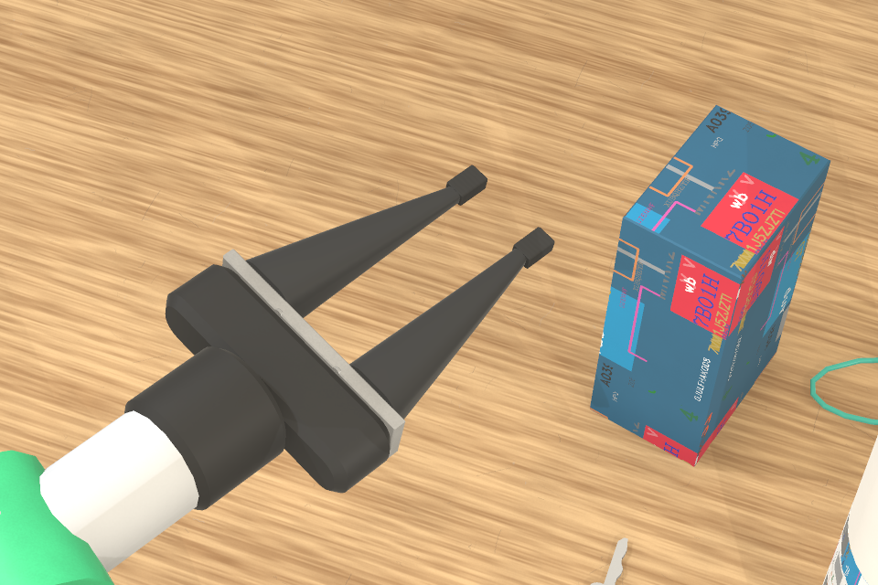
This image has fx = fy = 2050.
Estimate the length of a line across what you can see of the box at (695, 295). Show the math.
Real size ≈ 17.9 cm
Opposite edges: (653, 444), (746, 120)
Size in the image = √((746 - 653)² + (444 - 120)²) = 337 px
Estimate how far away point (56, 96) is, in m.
1.202
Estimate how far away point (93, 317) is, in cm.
110.1
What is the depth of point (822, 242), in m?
1.156
